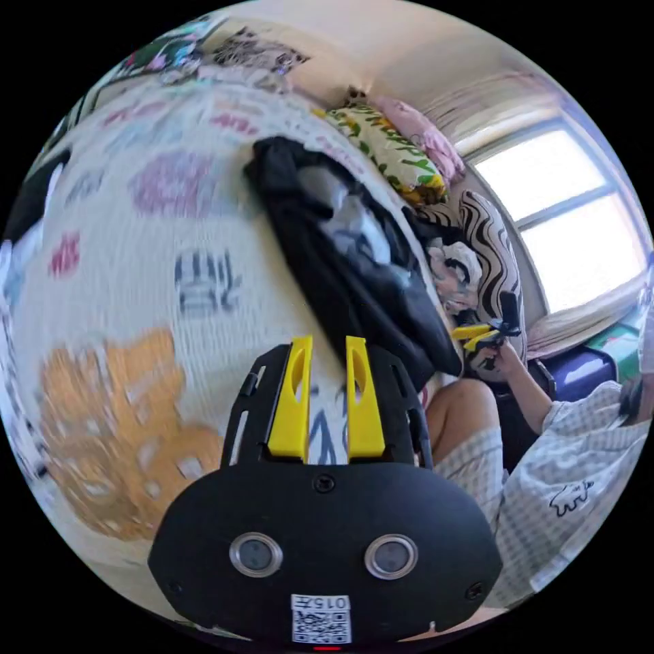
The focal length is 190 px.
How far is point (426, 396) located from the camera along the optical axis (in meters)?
0.356

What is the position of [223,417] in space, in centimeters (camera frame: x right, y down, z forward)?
(-9.0, 7.2, 14.0)

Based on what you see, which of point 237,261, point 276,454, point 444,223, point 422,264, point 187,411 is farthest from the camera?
point 444,223

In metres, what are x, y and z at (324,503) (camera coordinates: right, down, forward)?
(-0.001, 0.047, 0.040)

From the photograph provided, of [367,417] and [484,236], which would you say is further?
[484,236]

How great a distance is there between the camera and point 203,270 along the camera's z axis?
0.161 m

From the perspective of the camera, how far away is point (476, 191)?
2.968 ft

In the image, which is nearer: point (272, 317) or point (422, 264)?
point (272, 317)

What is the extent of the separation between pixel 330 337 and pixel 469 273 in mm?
705

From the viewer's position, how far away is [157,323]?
12.5 centimetres

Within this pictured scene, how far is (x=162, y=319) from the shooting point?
12.8 centimetres

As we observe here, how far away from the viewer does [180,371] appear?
129 mm

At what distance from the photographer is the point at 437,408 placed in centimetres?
35.6

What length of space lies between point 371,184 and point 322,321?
68.0 cm

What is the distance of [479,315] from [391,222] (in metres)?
0.531

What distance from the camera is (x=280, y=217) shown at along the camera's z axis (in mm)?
229

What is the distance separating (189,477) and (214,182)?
341mm

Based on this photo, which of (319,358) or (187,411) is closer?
(187,411)

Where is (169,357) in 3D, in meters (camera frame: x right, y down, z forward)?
(-0.132, 0.020, 0.126)

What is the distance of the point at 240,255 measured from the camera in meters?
0.191

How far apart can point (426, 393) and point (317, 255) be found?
0.336m

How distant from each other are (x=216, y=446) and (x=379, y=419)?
142 mm

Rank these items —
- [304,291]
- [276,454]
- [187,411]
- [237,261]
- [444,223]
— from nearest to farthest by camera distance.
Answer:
[276,454], [187,411], [237,261], [304,291], [444,223]
